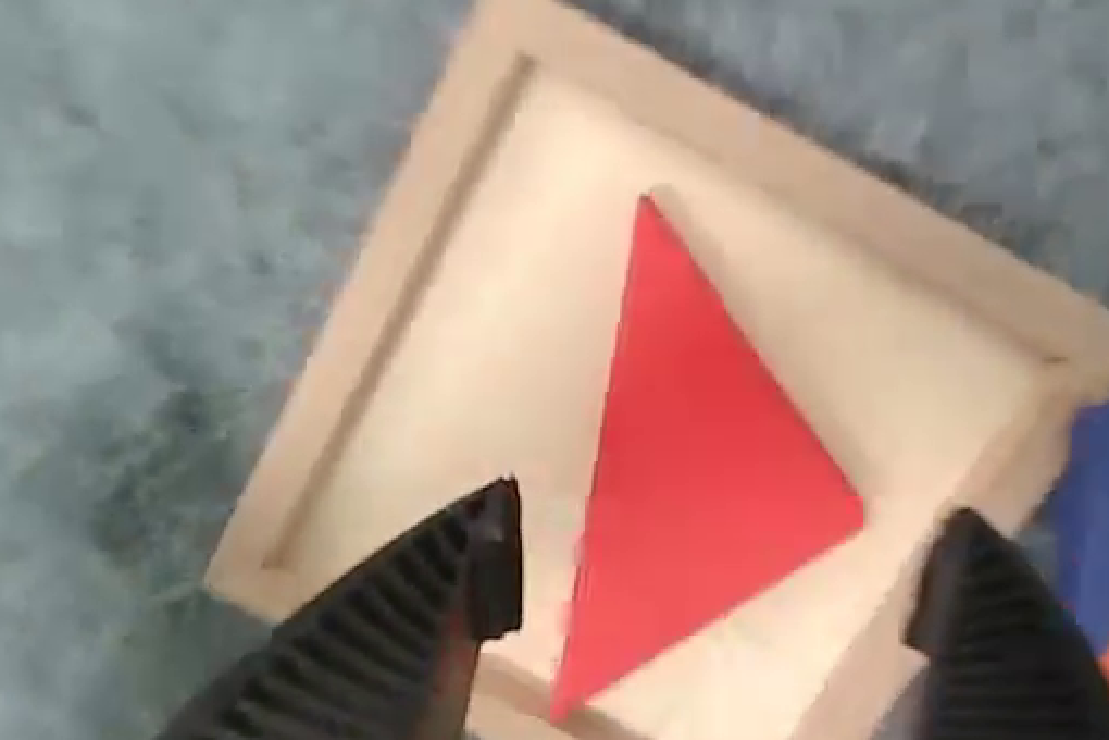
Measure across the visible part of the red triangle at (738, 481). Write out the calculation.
Physical span ≈ 4.8 cm
Edge pixels: (596, 457), (860, 503)
Apparent span = √((860 - 596)² + (503 - 457)²) = 268 px
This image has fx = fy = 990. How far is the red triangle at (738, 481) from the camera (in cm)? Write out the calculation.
Distance from the camera = focal length × physical span / apparent span = 990 × 4.8 / 268 = 17.7 cm
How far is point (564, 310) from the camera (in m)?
0.182
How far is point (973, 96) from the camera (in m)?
0.168
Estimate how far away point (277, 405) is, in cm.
19.4
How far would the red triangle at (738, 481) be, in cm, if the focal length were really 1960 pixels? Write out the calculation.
Distance from the camera = focal length × physical span / apparent span = 1960 × 4.8 / 268 = 35.1 cm
